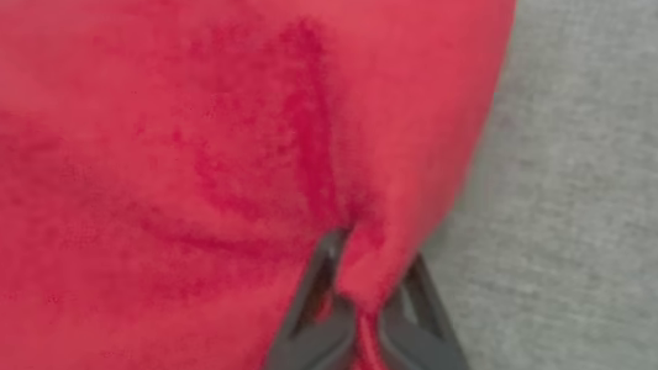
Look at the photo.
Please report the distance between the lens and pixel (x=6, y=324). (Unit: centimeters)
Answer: Looks like 11.0 cm.
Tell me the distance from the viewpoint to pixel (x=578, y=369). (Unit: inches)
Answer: Approximately 3.7 in.
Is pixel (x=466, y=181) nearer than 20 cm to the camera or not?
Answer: yes
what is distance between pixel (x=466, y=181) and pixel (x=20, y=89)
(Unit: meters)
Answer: roughly 0.096 m
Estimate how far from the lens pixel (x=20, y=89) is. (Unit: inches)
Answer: About 5.2 in.
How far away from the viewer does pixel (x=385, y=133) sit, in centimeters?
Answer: Roughly 10.1 cm.
